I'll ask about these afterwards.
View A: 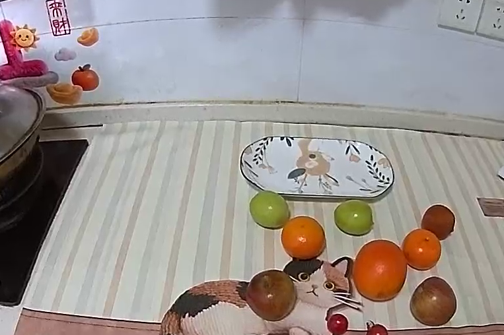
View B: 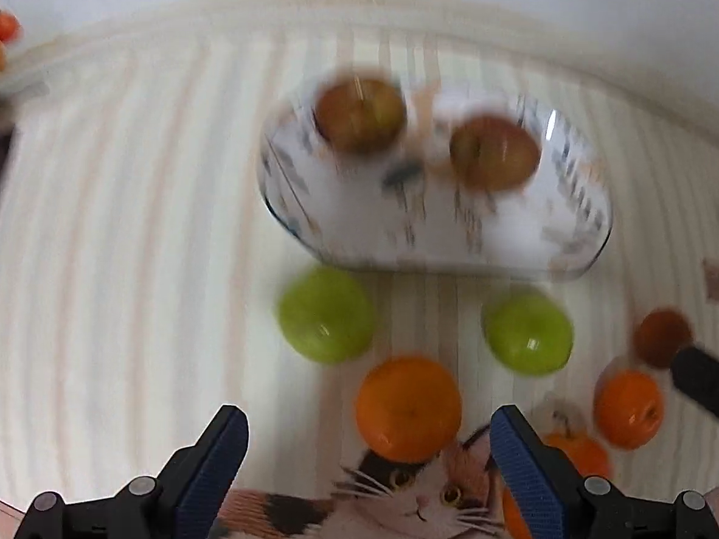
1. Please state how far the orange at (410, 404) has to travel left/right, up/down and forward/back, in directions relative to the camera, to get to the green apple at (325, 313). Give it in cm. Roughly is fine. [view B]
Left: 5 cm, up: 5 cm, forward: 0 cm
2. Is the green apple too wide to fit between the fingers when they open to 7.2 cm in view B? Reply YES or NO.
NO
